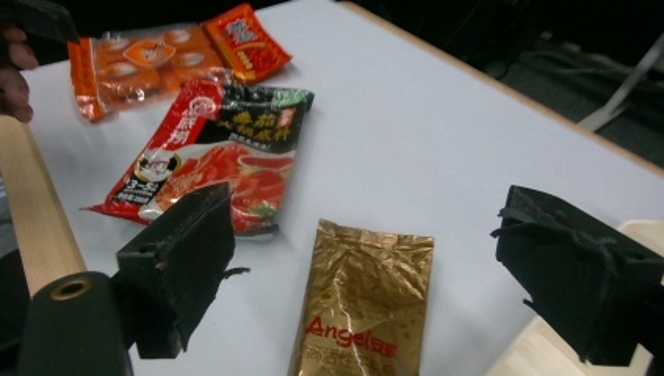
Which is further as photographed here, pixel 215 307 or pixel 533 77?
pixel 533 77

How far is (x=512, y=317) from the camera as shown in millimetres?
257

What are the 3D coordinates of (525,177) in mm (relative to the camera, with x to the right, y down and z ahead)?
(204, -11, 354)

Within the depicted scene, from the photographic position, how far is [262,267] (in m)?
0.275

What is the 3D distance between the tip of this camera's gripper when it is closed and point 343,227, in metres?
0.167

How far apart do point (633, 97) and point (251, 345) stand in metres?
2.105

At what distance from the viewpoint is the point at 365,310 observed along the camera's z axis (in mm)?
231

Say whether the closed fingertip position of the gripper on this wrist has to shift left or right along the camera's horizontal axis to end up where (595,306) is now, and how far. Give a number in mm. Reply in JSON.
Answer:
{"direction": "right", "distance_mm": 41}

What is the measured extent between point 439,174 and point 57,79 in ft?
1.576

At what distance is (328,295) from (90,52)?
0.437 m

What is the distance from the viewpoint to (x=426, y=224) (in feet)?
1.014

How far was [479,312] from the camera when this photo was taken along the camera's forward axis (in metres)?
0.259

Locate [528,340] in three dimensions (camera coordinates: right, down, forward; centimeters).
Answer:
(13.9, 10.7, 23.7)

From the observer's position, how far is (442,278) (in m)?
0.276

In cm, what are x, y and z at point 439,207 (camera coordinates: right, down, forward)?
(10.3, 1.8, 32.3)

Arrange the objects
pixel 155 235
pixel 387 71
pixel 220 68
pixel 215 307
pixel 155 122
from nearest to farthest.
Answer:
pixel 155 235 → pixel 215 307 → pixel 155 122 → pixel 220 68 → pixel 387 71

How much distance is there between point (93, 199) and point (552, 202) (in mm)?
355

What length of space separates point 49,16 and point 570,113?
5.888 feet

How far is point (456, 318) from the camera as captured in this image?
0.255 m

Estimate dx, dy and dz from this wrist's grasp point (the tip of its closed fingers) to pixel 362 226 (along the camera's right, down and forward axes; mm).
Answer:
(20, 26, 193)

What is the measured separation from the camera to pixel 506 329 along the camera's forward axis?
0.824 feet

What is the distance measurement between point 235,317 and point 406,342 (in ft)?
0.402

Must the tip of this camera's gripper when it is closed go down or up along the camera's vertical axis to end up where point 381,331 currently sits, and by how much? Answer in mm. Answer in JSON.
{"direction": "down", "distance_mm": 86}

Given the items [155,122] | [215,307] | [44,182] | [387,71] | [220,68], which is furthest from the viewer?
[387,71]

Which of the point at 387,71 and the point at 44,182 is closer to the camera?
the point at 44,182

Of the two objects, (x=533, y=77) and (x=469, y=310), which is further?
(x=533, y=77)

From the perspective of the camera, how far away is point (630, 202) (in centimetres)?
33.7
